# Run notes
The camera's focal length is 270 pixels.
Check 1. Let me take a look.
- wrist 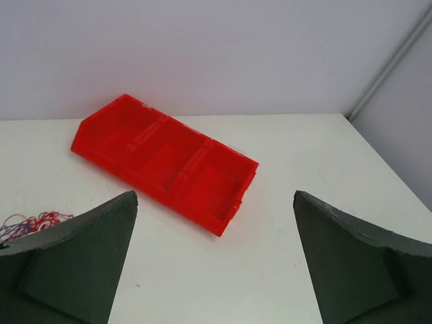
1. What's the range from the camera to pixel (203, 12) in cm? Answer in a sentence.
It's roughly 55.1 cm from the lens.
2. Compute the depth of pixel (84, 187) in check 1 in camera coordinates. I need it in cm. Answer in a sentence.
It's 53.0 cm away.
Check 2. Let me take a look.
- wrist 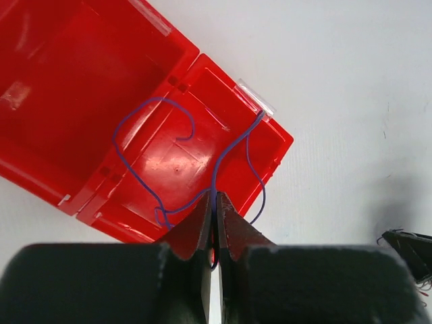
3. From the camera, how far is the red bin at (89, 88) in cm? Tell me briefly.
About 25.4 cm.
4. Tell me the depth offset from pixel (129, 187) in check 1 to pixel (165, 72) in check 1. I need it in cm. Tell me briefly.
Roughly 8.3 cm farther from the camera.
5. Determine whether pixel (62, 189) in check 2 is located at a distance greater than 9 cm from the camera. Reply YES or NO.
YES.
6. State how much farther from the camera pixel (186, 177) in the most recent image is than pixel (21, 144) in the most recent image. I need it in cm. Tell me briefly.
Close to 6.0 cm.
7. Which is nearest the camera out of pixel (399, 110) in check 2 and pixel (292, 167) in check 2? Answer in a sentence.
It's pixel (292, 167) in check 2.
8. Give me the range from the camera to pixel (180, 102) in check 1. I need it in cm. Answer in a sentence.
It's 71.3 cm away.
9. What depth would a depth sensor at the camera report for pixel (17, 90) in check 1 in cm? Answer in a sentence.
It's roughly 54.9 cm from the lens.
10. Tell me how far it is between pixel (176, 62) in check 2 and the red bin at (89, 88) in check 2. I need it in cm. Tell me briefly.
Just about 9.8 cm.
